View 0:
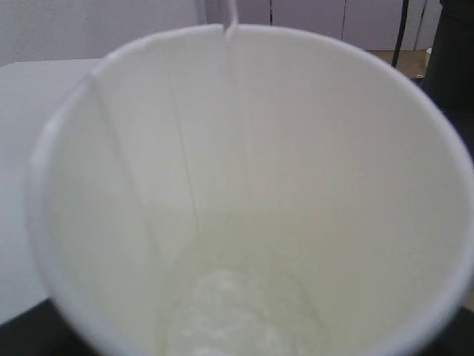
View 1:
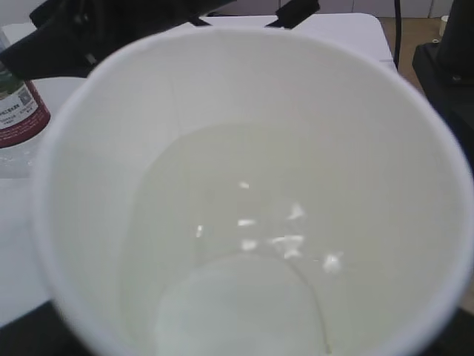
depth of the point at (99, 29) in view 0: 814 mm
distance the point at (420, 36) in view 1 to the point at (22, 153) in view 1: 1646 mm
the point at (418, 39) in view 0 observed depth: 1819 mm
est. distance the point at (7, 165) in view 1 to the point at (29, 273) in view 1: 126 mm
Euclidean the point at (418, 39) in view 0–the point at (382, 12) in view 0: 326 mm
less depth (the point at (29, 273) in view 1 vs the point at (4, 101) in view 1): the point at (29, 273) in view 1
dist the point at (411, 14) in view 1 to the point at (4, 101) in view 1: 1806 mm
